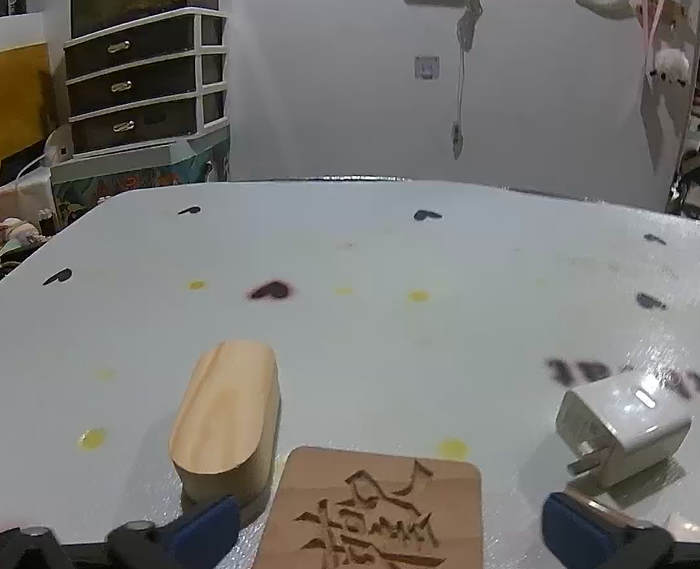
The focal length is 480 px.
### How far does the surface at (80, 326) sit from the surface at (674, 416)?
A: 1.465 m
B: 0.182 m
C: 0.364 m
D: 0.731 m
C: 0.364 m

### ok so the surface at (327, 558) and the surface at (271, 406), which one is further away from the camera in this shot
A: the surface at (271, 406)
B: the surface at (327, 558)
A: the surface at (271, 406)

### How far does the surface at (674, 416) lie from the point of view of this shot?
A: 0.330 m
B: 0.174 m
B: 0.174 m

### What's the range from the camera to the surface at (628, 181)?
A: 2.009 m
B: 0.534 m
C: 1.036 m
C: 1.036 m

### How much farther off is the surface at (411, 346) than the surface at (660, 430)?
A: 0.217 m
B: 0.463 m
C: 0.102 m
C: 0.102 m

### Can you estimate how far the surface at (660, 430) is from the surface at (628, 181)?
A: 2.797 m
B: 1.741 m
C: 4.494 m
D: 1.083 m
D: 1.083 m

